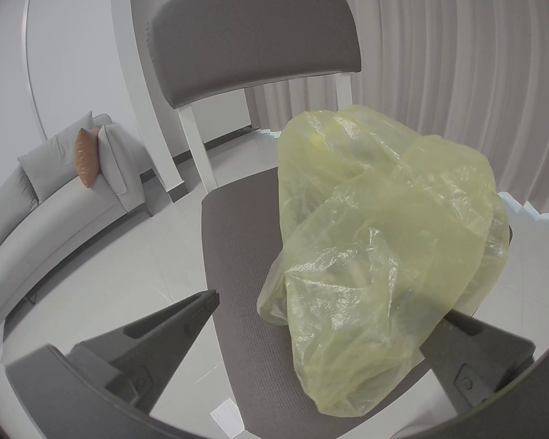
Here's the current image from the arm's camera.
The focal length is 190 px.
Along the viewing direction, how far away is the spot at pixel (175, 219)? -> 42.0in
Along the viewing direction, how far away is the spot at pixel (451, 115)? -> 25.2in
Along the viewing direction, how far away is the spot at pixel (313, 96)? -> 49.7in
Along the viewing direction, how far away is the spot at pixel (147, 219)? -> 44.5in
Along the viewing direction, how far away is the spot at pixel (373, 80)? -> 35.0in
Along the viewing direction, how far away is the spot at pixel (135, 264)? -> 33.1in
